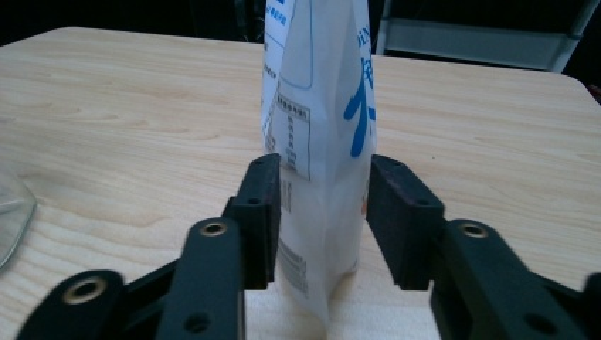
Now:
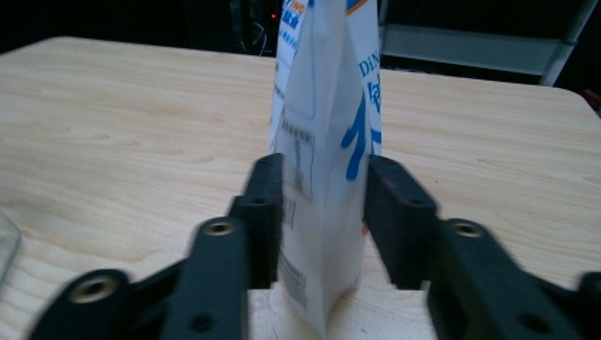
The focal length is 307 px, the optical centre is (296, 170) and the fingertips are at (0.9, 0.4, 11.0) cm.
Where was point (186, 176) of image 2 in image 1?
[192, 152]
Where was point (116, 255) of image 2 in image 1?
[126, 221]
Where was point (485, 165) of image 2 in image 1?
[482, 143]
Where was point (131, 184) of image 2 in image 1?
[139, 159]
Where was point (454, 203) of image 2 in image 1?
[449, 177]
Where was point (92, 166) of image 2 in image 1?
[102, 143]
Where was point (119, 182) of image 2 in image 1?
[128, 157]
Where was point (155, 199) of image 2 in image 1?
[162, 172]
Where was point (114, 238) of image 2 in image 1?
[123, 206]
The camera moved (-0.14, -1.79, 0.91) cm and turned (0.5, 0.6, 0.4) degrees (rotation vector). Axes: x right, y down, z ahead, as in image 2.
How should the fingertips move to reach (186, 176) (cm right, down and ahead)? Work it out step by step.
Same point in image 1: (192, 152)
Lens distortion: small
Corrected for the turn = (192, 152) rotated by (-0.5, -0.6, -0.4) degrees = (188, 155)
Disparity in y = 155 - 176 = -21 px
Pixels from centre = 155 - 170 = -15 px
Depth = (focal length · move down - pixels from centre · move ahead) / disparity = (307 · (-1.79) - (-15) · 0.91) / (-21) = (-549.53 - (-13.65)) / (-21) = -535.88 / (-21) = 25.5 cm
Right of the camera = (x - centre x) · depth / focal length = (186 - 296) · 25.5 / 307 = -9.1 cm
Down from the camera = (y - centre y) · depth / focal length = (176 - 170) · 25.5 / 307 = 0.5 cm
Offset = (right, down, depth) - fingertips = (-9.1, 0.5, 25.5) - (0.9, 0.4, 11.0) = (-10.0, 0.1, 14.5) cm
Would the fingertips close on that exact spot? no
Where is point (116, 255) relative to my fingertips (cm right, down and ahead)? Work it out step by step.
Same point in image 1: (126, 221)
Lens distortion: small
Corrected for the turn = (126, 221) rotated by (-0.5, -0.6, -0.4) degrees = (122, 225)
Disparity in y = 225 - 255 = -30 px
Pixels from centre = 225 - 170 = 55 px
Depth = (focal length · move down - pixels from centre · move ahead) / disparity = (307 · (-1.79) - 55 · 0.91) / (-30) = (-549.53 - 50.05) / (-30) = -599.58 / (-30) = 20.0 cm
Right of the camera ≈ -11.9 cm
Down from the camera ≈ 5.6 cm
Offset = (right, down, depth) - fingertips = (-11.9, 5.6, 20.0) - (0.9, 0.4, 11.0) = (-12.8, 5.2, 9.0) cm
Would the fingertips close on that exact spot? no
